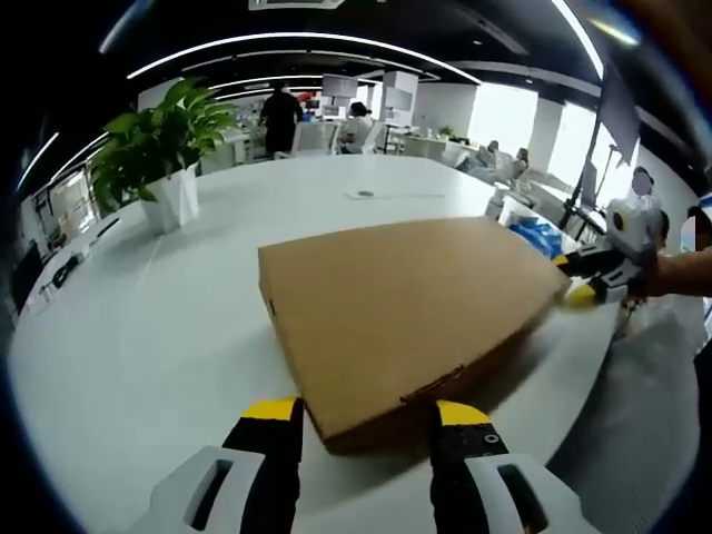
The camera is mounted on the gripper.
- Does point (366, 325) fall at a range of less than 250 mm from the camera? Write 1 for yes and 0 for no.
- 1
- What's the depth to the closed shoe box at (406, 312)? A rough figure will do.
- 138 mm
